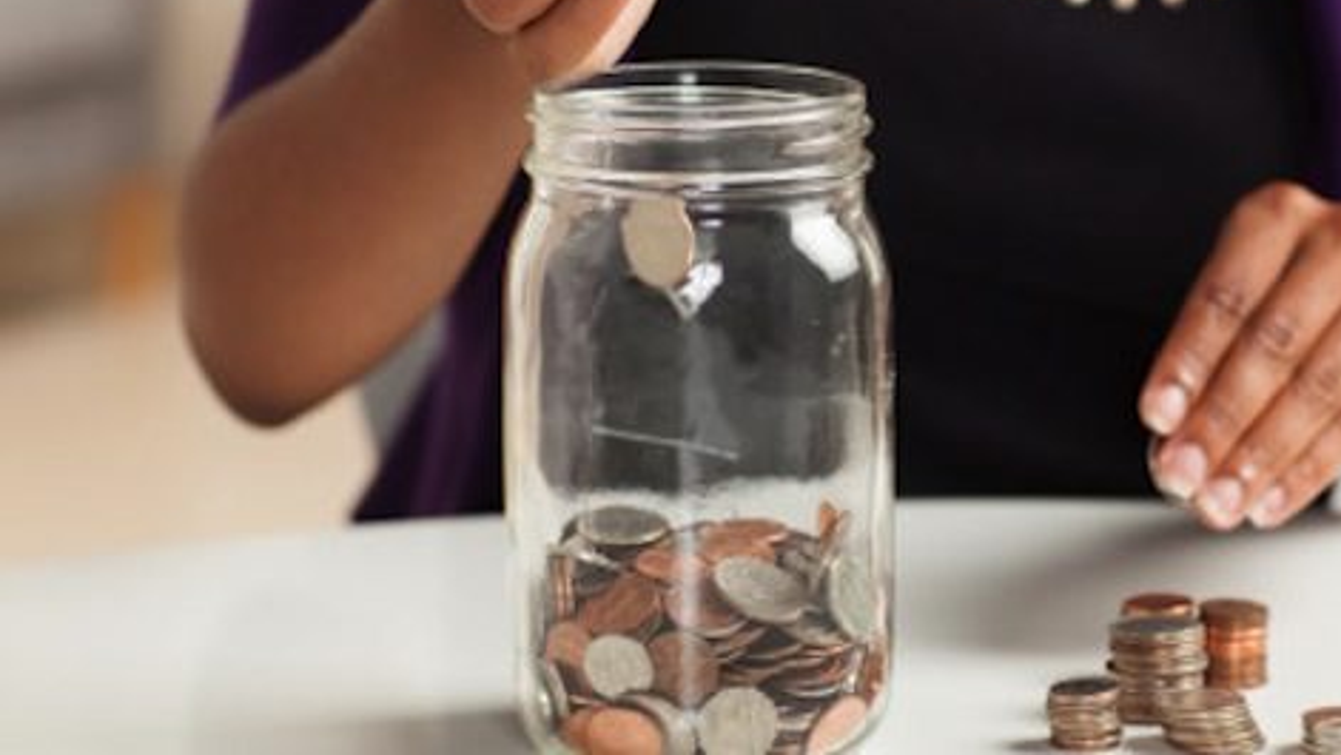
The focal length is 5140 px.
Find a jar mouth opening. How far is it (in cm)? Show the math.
Position in the image: (704, 126)
Endpoints: (536, 129), (866, 123)
Apparent size = √((866 − 536)² + (129 − 123)²) = 330 px
Real size ≈ 8.4 cm
Depth = focal length × real size ÷ apparent size = 5140 × 8.4 ÷ 330 = 130.8 cm
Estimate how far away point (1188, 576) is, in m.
1.477
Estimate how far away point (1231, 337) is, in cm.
146.7
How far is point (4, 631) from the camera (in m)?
1.428
